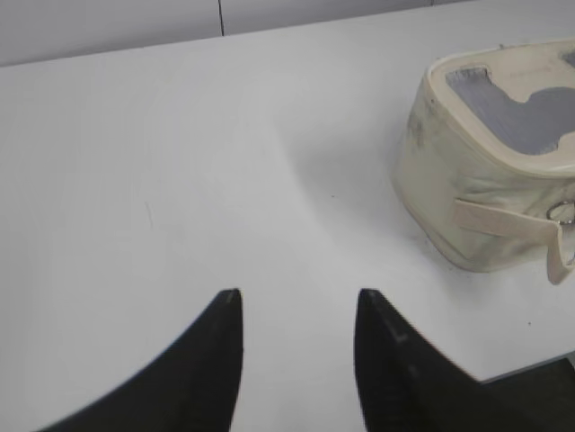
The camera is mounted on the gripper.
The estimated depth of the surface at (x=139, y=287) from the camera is 40.1 cm.
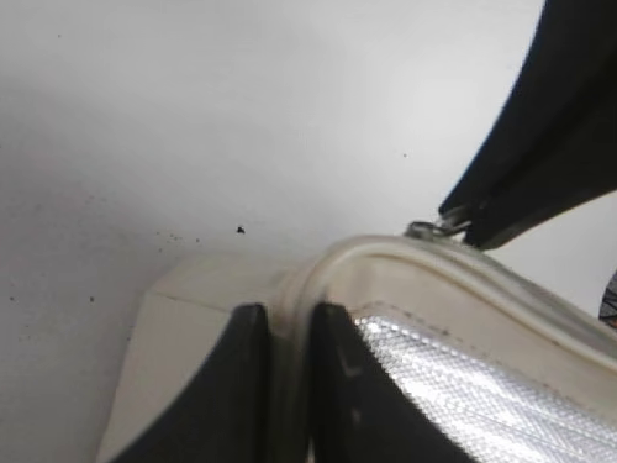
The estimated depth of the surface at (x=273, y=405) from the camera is 11.1 cm.
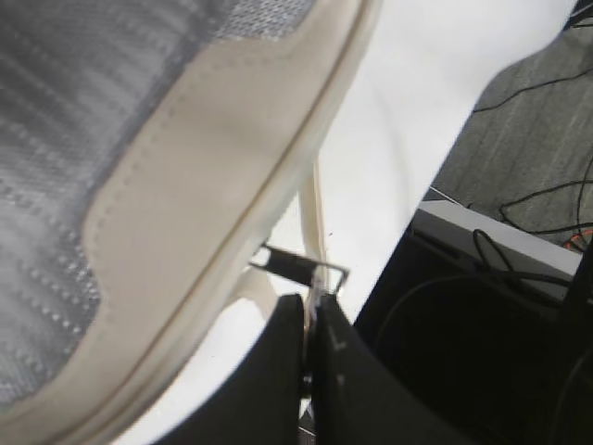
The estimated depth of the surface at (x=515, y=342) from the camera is 44.9 cm.
